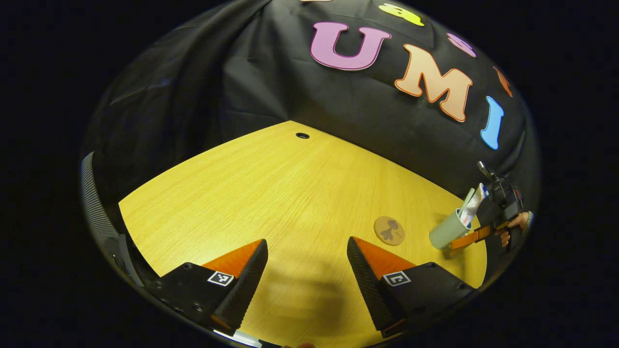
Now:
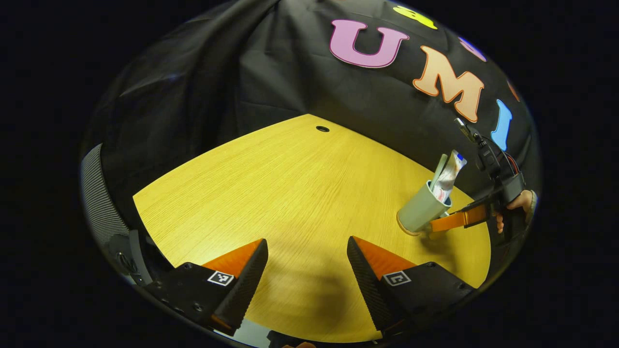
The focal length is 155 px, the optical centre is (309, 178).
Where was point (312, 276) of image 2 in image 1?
[308, 279]
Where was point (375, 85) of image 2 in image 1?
[356, 89]
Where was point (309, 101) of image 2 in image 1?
[290, 107]
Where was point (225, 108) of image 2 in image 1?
[208, 116]
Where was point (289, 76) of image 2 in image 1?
[271, 83]
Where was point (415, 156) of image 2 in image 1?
[398, 157]
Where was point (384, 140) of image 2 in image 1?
[366, 143]
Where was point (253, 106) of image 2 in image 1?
[235, 114]
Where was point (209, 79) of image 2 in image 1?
[193, 86]
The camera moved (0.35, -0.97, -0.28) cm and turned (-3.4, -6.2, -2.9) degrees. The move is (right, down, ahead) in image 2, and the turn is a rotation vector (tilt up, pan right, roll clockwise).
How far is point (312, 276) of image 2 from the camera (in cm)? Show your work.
In image 1: (308, 279)
Lens distortion: too large to triangulate
Depth by eye ≈ 18.1 cm
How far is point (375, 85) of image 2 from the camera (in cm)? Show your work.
In image 1: (356, 89)
Lens distortion: too large to triangulate
Depth by eye ≈ 44.5 cm
